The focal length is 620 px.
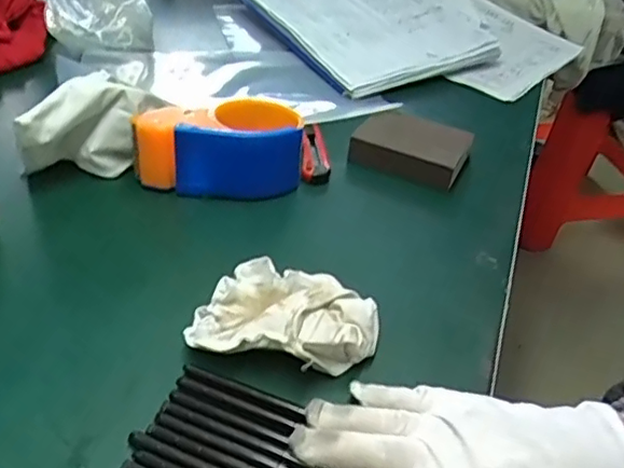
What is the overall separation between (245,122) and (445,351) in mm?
257

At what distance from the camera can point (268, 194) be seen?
525mm

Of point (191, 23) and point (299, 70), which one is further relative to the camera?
point (191, 23)

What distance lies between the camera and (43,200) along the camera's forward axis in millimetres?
512

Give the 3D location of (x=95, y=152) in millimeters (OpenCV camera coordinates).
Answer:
(-180, -68, 508)

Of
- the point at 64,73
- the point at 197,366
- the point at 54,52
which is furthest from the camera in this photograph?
the point at 54,52

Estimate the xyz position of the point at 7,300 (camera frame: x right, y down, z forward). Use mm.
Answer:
(-207, 45, 416)

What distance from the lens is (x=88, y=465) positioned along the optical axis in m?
0.33

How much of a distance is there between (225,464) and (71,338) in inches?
5.37

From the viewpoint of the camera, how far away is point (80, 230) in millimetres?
485

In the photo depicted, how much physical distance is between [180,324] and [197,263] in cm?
6.8

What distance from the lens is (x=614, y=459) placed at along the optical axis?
0.31 meters

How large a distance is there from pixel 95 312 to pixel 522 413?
271mm

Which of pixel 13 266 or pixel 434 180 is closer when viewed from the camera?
pixel 13 266

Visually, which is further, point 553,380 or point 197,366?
point 553,380

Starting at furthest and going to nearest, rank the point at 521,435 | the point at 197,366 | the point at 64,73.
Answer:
the point at 64,73 > the point at 197,366 > the point at 521,435

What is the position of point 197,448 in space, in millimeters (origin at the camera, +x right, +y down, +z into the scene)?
(-61, 114, 331)

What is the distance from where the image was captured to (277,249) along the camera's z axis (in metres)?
0.51

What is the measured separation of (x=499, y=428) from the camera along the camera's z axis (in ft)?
1.06

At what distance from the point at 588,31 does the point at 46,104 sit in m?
0.71

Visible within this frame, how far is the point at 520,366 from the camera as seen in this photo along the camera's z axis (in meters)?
1.47

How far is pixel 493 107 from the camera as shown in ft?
2.32

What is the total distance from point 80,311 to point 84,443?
105 millimetres
